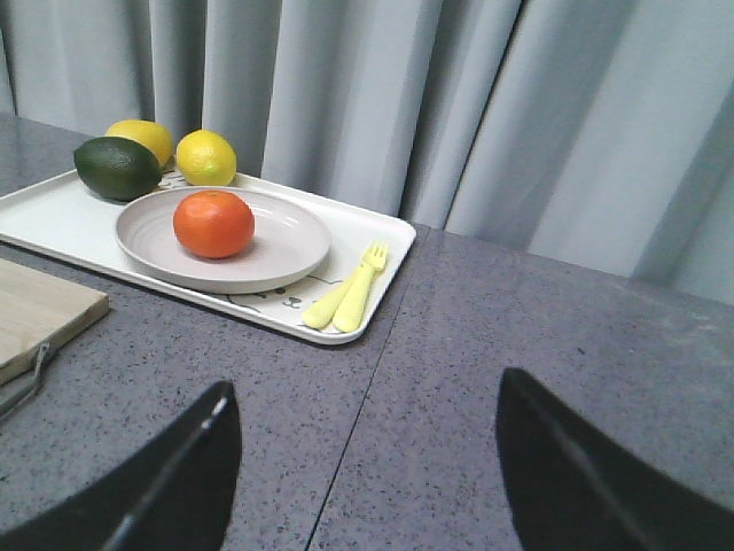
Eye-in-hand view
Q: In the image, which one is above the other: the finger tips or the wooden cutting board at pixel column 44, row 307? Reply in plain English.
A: In the image, the wooden cutting board at pixel column 44, row 307 is above the finger tips.
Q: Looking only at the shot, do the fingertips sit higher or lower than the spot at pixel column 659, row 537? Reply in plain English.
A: The fingertips are higher in the shot.
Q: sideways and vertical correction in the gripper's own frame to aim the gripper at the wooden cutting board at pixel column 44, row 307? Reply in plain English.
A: It's 23.0cm to the left and 10.0cm down in the gripper's frame.
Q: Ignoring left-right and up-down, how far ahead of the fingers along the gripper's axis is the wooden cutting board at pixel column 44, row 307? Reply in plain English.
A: Around 27.3cm forward.
